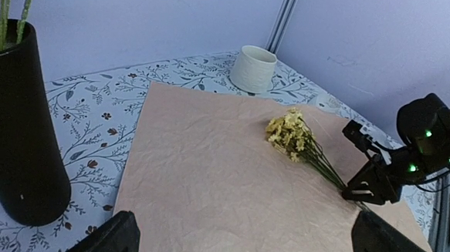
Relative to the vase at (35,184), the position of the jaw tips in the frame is lower.
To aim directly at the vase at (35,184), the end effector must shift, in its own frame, down.
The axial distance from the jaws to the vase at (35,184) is 0.071 m.
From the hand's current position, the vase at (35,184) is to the left.
